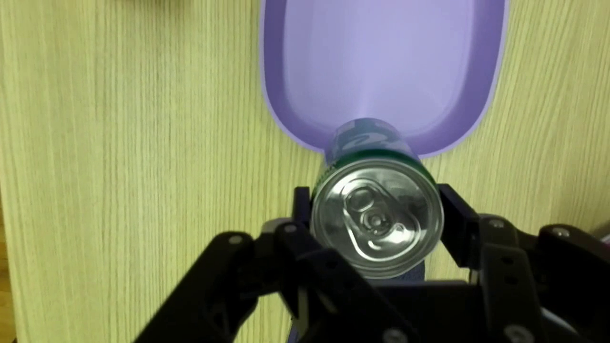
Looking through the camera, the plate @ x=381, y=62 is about 0.295 meters away.
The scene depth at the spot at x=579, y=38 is 0.290 meters.
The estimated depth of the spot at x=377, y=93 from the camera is 0.300 meters.
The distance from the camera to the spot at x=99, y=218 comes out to 0.330 meters.
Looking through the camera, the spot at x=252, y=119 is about 0.309 meters away.
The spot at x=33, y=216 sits 0.331 meters from the camera.
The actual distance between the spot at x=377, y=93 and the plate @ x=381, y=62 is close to 0.026 meters.
